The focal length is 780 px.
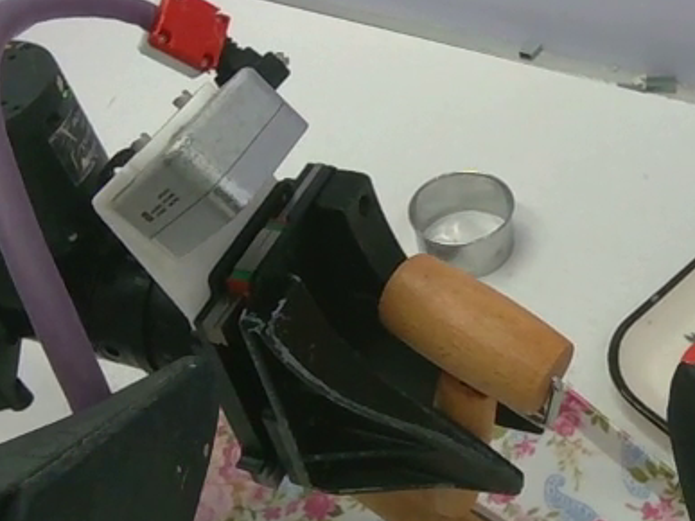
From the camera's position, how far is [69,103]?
267mm

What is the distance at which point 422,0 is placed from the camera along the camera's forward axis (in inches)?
29.77

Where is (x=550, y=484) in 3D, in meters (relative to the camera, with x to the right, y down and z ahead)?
(0.108, 0.118, 0.399)

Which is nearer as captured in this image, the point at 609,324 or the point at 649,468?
the point at 649,468

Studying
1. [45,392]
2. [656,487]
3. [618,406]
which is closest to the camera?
[656,487]

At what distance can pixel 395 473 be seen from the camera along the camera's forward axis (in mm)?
288

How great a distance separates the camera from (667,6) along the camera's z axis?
0.593 metres

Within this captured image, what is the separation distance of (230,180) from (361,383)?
0.287ft

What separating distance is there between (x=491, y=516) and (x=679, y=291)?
0.676 feet

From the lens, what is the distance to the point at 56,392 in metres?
0.522

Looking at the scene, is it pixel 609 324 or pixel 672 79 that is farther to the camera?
pixel 672 79

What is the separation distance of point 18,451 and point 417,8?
72.7 cm

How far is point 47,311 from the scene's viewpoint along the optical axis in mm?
167

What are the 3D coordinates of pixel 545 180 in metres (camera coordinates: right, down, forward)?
(0.145, -0.058, 0.558)

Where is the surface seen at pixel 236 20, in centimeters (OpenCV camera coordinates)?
(-10.7, -23.9, 80.7)

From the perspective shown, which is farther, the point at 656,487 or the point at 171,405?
the point at 656,487

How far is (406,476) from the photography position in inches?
11.31

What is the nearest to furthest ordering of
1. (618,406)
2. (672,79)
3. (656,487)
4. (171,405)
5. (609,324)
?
(171,405) → (656,487) → (618,406) → (609,324) → (672,79)

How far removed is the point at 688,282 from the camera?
455 millimetres

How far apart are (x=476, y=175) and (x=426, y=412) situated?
0.948ft

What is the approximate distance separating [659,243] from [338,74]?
1.101 feet

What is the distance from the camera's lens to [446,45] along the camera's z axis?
27.74 inches

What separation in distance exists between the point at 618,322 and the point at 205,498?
0.262 meters
